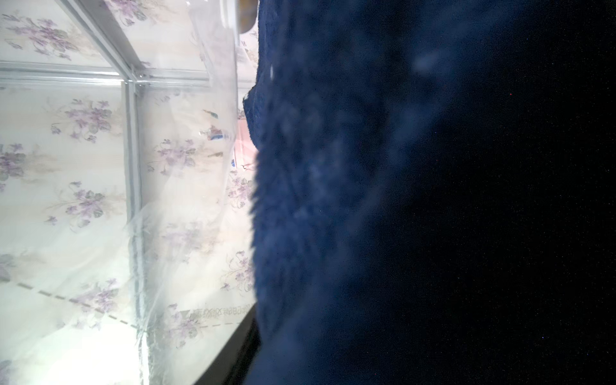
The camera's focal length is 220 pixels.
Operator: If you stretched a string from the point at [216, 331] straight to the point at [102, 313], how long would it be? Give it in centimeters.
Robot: The point at [216, 331] and the point at [102, 313] are 27.6 cm apart.
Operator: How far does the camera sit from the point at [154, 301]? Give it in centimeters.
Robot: Looking through the camera, the point at [154, 301] is about 56.3 cm away.
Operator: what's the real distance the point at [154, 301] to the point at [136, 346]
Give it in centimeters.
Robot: The point at [136, 346] lies at a distance from the point at [154, 301] of about 10.4 cm.
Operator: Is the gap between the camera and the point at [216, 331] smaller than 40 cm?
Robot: No.
